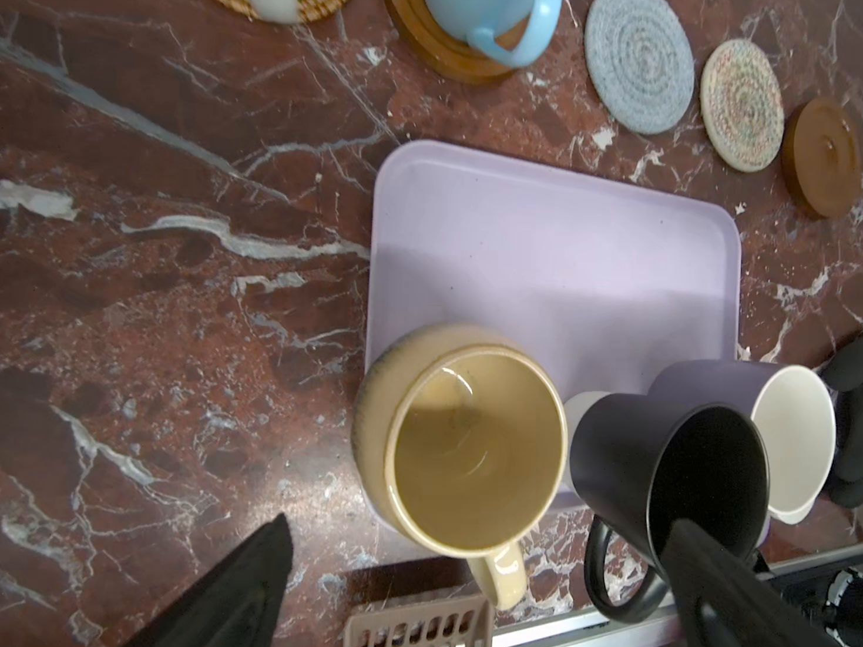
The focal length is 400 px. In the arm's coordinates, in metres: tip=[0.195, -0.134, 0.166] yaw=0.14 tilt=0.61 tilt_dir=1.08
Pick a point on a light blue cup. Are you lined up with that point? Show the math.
Light blue cup: at (481, 1)
Spot straight below the gripper: (374, 413)
Error right in the picture ≈ 0.047 m
Error up in the picture ≈ 0.210 m
Picture right, in the arm's axes = (cos(yaw), sin(yaw)) = (cos(0.14), sin(0.14)) = (0.990, 0.140)
Picture up, in the arm's axes = (-sin(yaw), cos(yaw)) = (-0.140, 0.990)
Move = error right * picture right + error up * picture up = 0.047 * (0.990, 0.140) + 0.210 * (-0.140, 0.990) = (0.017, 0.214) m
New position = tip + move = (0.195, -0.134) + (0.017, 0.214) = (0.212, 0.080) m
Distance to move = sqrt(0.017^2 + 0.214^2) = 0.215 m
Lined up (within 0.02 m)? 0.215 >= 0.02, so no
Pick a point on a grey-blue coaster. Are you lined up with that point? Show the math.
Grey-blue coaster: at (638, 47)
Spot straight below the gripper: (374, 413)
Error right in the picture ≈ 0.200 m
Error up in the picture ≈ 0.252 m
Picture right, in the arm's axes = (cos(yaw), sin(yaw)) = (cos(0.14), sin(0.14)) = (0.990, 0.140)
Picture up, in the arm's axes = (-sin(yaw), cos(yaw)) = (-0.140, 0.990)
Move = error right * picture right + error up * picture up = 0.200 * (0.990, 0.140) + 0.252 * (-0.140, 0.990) = (0.163, 0.277) m
New position = tip + move = (0.195, -0.134) + (0.163, 0.277) = (0.358, 0.143) m
Distance to move = sqrt(0.163^2 + 0.277^2) = 0.321 m
Lined up (within 0.02 m)? 0.321 >= 0.02, so no
